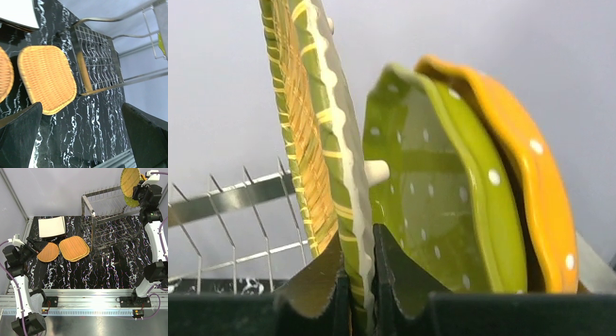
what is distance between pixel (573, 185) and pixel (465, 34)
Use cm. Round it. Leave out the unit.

26

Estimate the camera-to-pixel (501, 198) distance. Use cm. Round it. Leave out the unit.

15

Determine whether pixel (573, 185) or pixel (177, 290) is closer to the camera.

pixel (573, 185)

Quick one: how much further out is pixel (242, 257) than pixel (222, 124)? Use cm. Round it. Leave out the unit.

19

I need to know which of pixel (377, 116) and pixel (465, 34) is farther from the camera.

pixel (465, 34)

